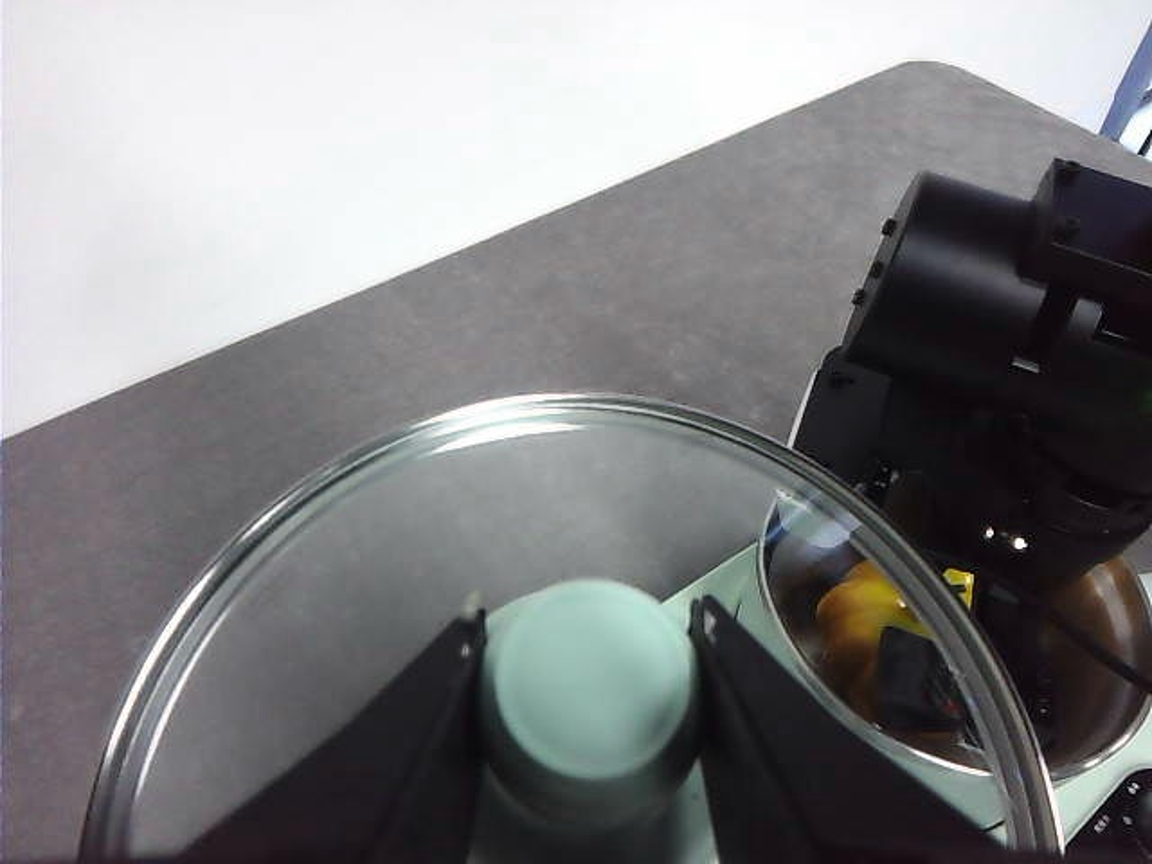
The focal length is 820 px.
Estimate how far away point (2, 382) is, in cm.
52.3
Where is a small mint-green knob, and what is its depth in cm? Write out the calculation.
Position in the image: (589, 666)
Edge pixels: (588, 580), (588, 825)
Size in the image = 825 - 580 = 245 px
Real size: about 3.0 cm
Distance = focal length * real size / size in the image = 820 * 3.0 / 245 = 10.0 cm
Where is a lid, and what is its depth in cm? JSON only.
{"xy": [501, 499], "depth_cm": 16.9}
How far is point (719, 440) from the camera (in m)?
0.178
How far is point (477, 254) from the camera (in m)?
0.696
